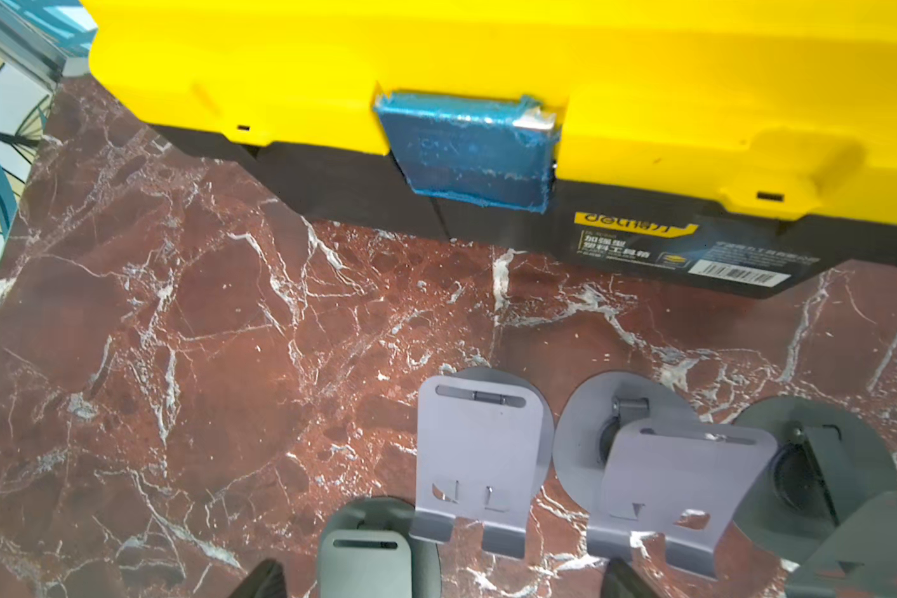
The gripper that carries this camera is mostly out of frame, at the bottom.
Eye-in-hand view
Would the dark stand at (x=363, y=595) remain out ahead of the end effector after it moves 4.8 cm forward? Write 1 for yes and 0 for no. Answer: 1
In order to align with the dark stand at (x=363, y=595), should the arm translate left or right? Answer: left
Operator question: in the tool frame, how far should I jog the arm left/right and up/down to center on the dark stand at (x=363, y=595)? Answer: 4.6 cm left; 15.5 cm down
